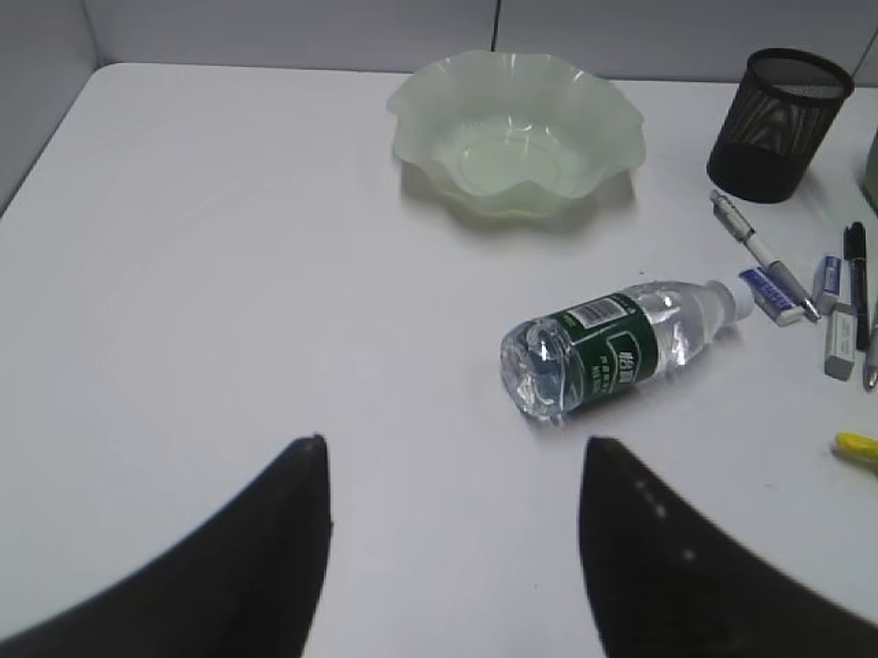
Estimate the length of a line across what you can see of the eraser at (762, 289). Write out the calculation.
True span ≈ 5.0 cm
Endpoints: (745, 271), (795, 322)
Span in the image = √((795 - 745)² + (322 - 271)²) = 71 px
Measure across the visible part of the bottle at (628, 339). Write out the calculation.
True span ≈ 5.4 cm
Endpoints: (611, 295), (643, 378)
Span in the image = √((643 - 611)² + (378 - 295)²) = 89 px
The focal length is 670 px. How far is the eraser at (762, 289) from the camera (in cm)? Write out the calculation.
Distance from the camera = focal length × true span / span in the image = 670 × 5.0 / 71 = 47.2 cm
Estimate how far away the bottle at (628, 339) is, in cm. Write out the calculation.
Distance from the camera = focal length × true span / span in the image = 670 × 5.4 / 89 = 40.7 cm
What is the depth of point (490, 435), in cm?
40.9
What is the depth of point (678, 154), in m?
0.63
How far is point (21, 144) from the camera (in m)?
0.55
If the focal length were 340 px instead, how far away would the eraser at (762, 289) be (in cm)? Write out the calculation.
Distance from the camera = focal length × true span / span in the image = 340 × 5.0 / 71 = 23.9 cm
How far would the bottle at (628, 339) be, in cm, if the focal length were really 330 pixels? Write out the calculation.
Distance from the camera = focal length × true span / span in the image = 330 × 5.4 / 89 = 20.0 cm
